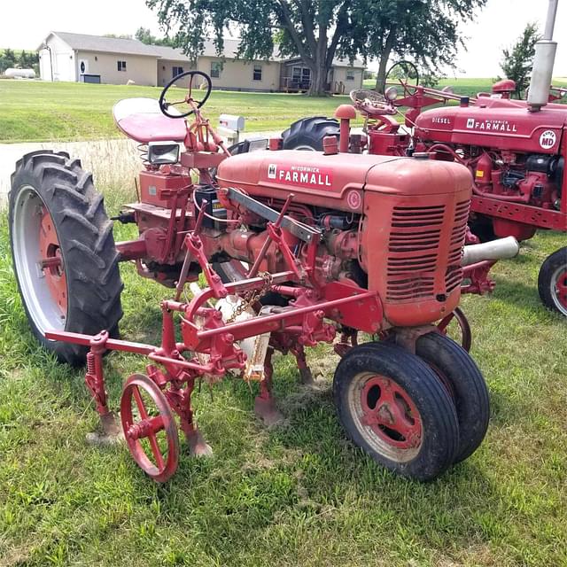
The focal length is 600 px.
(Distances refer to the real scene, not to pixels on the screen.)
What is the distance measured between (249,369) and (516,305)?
10.4ft

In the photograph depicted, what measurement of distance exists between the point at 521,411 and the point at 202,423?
1835 mm

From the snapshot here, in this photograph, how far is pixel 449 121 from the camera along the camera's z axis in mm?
6355

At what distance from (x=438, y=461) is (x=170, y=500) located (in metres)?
1.20

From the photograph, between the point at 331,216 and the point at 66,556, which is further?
the point at 331,216

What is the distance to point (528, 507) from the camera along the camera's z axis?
2627mm

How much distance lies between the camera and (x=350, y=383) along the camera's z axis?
292cm

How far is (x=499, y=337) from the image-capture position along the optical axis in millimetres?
4570

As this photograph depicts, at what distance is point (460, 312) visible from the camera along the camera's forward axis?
12.2 ft

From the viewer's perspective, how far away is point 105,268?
3.39 meters

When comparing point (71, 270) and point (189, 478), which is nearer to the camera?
point (189, 478)

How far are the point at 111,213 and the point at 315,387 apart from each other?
441 centimetres

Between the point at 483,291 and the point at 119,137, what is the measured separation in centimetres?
1119

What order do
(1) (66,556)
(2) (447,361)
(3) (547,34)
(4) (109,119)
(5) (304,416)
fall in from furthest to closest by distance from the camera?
(4) (109,119) > (3) (547,34) > (5) (304,416) > (2) (447,361) > (1) (66,556)

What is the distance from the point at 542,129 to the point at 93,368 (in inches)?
179

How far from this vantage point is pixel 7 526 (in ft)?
8.12

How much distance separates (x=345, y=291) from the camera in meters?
2.96

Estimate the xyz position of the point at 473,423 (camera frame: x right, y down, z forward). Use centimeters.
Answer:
(87, 64, 274)

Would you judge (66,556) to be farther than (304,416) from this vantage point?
No

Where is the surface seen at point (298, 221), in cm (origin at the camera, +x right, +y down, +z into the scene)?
(8, -32, 312)

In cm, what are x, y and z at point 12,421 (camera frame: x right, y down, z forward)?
(-146, 74, 323)

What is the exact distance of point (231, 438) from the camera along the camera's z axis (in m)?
3.09

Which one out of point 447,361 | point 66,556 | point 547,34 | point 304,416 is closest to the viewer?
point 66,556
